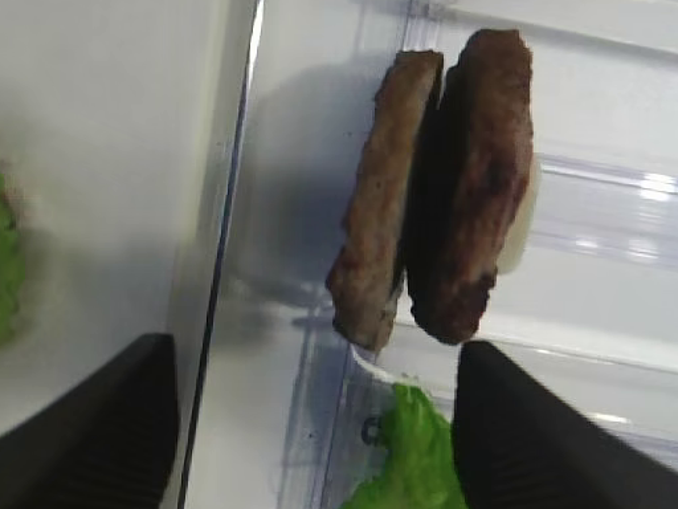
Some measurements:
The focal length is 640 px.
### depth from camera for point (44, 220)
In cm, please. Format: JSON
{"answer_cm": 25.1}

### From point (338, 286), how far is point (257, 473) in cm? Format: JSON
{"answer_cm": 14.1}

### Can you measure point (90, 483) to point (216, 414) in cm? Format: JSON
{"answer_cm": 19.3}

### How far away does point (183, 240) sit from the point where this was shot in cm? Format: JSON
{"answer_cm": 25.3}

